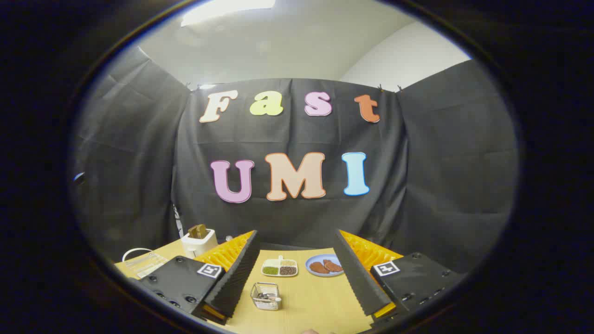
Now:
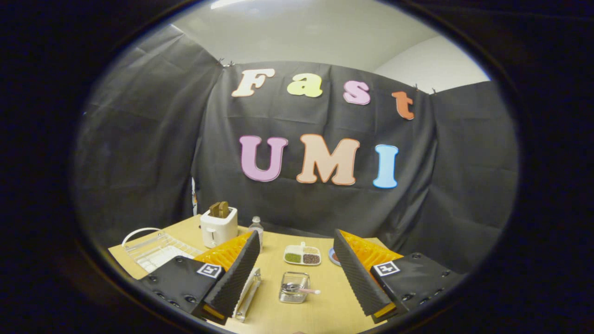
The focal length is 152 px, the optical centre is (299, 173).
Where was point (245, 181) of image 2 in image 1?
[221, 204]
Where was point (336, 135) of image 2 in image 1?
[300, 151]
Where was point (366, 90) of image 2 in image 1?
[327, 99]
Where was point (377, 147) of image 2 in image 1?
[344, 156]
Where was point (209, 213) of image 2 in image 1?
[188, 235]
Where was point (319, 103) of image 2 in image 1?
[280, 120]
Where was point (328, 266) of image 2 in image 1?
[305, 276]
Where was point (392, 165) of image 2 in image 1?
[362, 171]
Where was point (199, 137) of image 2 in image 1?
[175, 165]
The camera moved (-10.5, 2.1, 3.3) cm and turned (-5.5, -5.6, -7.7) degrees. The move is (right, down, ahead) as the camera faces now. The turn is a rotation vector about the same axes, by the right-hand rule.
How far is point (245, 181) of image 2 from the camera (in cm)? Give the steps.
In image 1: (221, 204)
Lens distortion: too large to triangulate
Depth by eye ≈ 94.3 cm
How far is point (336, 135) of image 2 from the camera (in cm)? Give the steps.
In image 1: (300, 151)
Lens distortion: too large to triangulate
Depth by eye ≈ 91.7 cm
